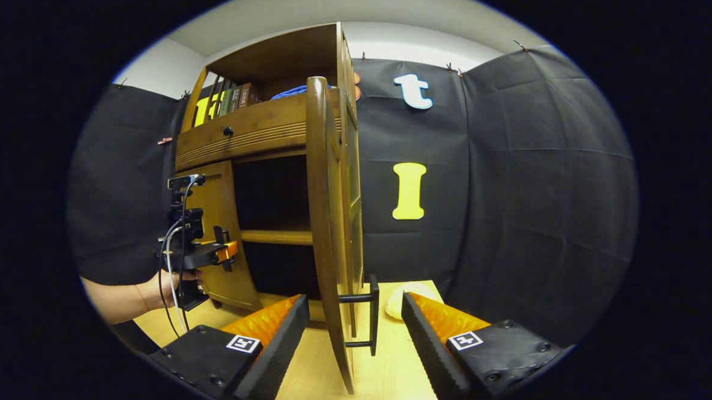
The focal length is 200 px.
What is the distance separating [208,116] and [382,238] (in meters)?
1.049

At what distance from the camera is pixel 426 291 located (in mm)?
561

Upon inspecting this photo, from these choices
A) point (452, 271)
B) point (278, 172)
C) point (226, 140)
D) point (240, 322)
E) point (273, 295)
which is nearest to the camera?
point (240, 322)

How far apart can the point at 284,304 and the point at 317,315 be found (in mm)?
498

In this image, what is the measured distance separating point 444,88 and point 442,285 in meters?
1.370

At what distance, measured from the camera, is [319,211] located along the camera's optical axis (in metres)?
0.111

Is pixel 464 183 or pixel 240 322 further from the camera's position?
pixel 464 183

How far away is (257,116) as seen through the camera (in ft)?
1.274

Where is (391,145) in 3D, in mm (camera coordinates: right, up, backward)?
(173, 306, -911)

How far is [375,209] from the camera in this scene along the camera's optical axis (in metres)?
0.950

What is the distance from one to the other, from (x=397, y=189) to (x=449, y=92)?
2.522ft

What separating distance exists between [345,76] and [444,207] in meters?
0.846

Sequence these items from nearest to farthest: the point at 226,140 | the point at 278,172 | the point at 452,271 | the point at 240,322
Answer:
1. the point at 240,322
2. the point at 226,140
3. the point at 278,172
4. the point at 452,271

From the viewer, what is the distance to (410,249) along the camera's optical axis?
3.238 feet

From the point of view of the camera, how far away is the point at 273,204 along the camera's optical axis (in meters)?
0.823

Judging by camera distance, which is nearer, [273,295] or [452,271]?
[273,295]

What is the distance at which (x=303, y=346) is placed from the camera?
411 mm

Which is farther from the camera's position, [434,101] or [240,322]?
[434,101]

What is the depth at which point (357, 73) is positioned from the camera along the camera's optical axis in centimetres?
88.2

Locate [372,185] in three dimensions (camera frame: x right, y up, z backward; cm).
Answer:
(8.2, 8.0, -93.3)

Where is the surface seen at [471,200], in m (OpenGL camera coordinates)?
(0.631, 0.007, -0.924)

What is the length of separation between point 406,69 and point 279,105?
37.01 inches

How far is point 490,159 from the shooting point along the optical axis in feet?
2.547
